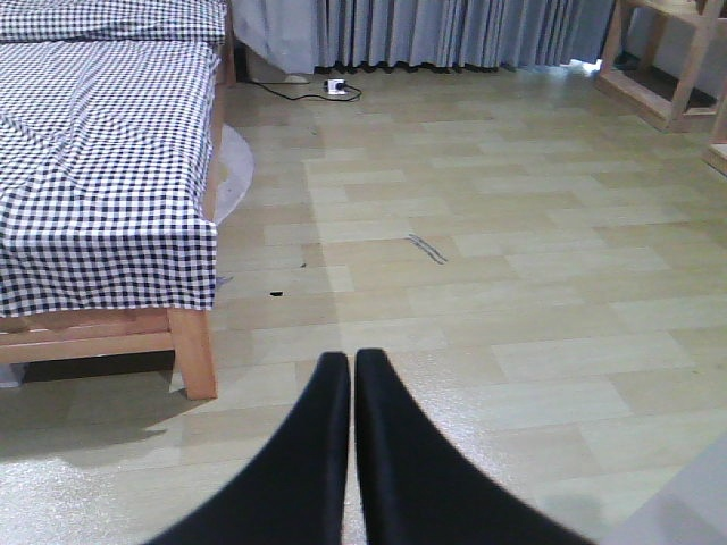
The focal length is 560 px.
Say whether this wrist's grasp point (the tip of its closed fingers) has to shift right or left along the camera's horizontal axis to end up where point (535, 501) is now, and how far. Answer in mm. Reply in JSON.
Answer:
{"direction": "right", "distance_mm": 356}

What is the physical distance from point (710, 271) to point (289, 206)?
137.4 cm

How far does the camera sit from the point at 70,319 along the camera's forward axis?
1106mm

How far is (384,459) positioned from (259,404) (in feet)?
4.062

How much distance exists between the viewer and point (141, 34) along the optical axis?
183.1cm

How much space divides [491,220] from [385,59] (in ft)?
5.503

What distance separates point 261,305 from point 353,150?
107.2 cm

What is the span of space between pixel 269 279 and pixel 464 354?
593mm

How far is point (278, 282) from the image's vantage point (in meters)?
1.631

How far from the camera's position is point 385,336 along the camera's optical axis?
146.2 cm

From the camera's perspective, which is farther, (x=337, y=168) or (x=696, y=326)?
(x=337, y=168)

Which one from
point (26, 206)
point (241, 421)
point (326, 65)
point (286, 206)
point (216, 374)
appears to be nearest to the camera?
point (26, 206)

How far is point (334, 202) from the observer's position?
2.032 m

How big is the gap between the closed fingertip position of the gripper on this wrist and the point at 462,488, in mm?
53

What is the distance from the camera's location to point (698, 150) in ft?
8.262

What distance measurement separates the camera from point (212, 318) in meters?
1.480

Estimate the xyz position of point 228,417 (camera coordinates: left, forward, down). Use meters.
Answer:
(0.265, 1.224, 0.367)

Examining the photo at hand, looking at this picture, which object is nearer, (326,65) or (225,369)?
(225,369)

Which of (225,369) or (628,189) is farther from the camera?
(628,189)

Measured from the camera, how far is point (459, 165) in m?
2.323

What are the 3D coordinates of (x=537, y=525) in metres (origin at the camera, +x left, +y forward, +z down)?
(-0.020, 0.061, 0.030)

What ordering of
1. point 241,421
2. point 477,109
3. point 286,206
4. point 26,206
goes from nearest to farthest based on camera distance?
point 26,206, point 241,421, point 286,206, point 477,109

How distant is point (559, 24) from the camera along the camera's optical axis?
3.246m

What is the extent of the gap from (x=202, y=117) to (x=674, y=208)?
1.708m

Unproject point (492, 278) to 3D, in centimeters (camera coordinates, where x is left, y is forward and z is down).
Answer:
(-42.3, 169.0, 9.2)

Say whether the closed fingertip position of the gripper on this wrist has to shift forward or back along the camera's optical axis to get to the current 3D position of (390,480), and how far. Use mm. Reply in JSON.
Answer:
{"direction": "back", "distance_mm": 49}

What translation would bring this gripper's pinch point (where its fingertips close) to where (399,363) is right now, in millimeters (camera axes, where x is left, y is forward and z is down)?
(-118, 1266, 255)
